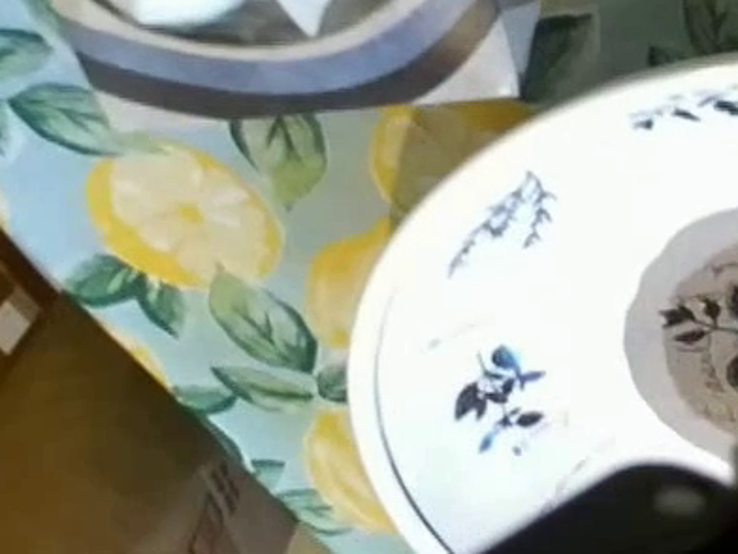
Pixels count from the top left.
### farther from camera: the point at (272, 375) than the white patterned plate @ (539, 289)? Return JSON.
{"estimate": true}

### Pick the nearer of the point at (550, 6) and the point at (196, 319). Return JSON.
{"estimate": "point at (550, 6)"}

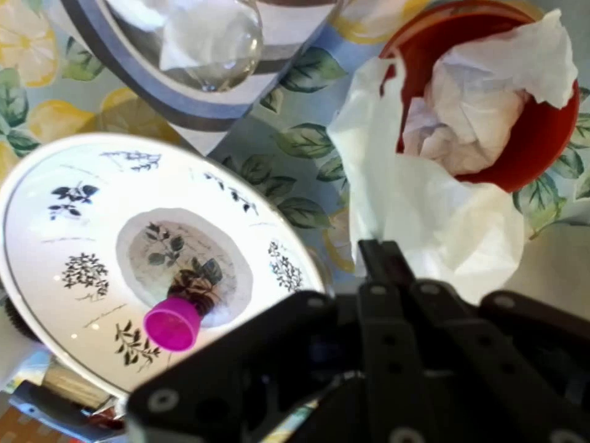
### farther from camera: the patterned dish @ (82, 234) than the point at (16, 364)? Return JSON.
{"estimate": false}

### Pick the nearer of the point at (115, 116) and the point at (363, 39). Return JSON.
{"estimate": "point at (363, 39)"}

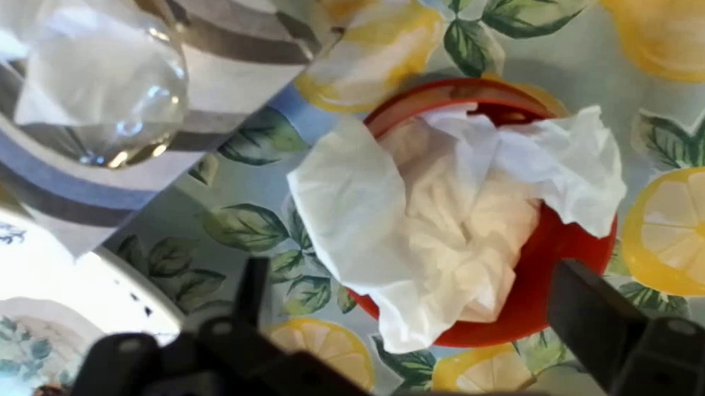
### farther from camera: the point at (566, 378) than the paper @ (461, 227)? Return JSON.
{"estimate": true}

### Pick the nearer of the striped holder @ (241, 70) and the point at (446, 321). Return JSON.
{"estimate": "striped holder @ (241, 70)"}

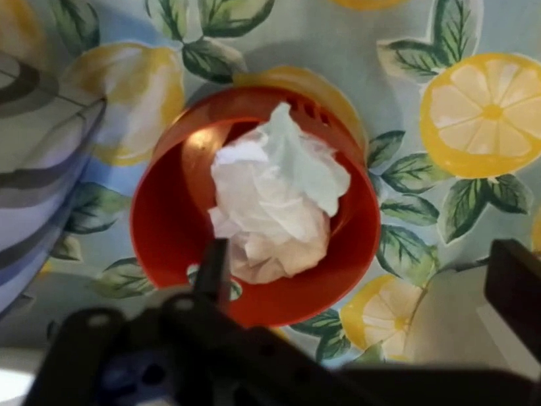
### farther from camera: the point at (524, 224) than the point at (377, 217)? Return JSON.
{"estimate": true}

### Pick the nearer of the point at (60, 26) and the point at (259, 360). Return JSON.
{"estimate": "point at (259, 360)"}

